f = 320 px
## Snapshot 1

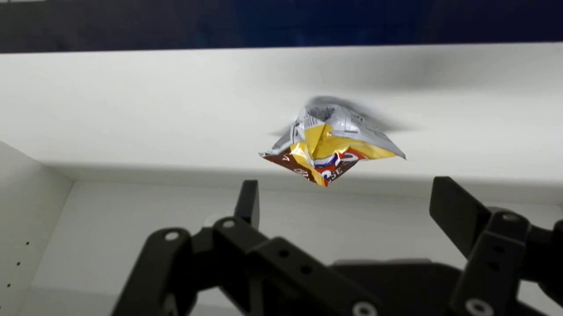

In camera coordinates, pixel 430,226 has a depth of 492 mm.
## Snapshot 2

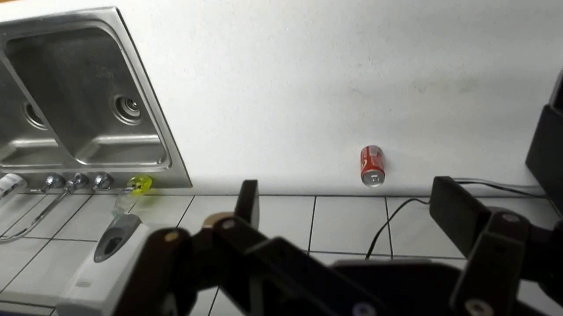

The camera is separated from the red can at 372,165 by 765 mm.
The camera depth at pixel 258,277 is 93 mm.
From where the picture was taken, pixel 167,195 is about 1058 mm away.
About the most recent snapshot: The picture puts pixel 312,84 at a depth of 754 mm.
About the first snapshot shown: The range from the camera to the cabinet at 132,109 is 362 mm.
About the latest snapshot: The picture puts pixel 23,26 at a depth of 805 mm.
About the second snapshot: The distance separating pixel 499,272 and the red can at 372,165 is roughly 700 mm.
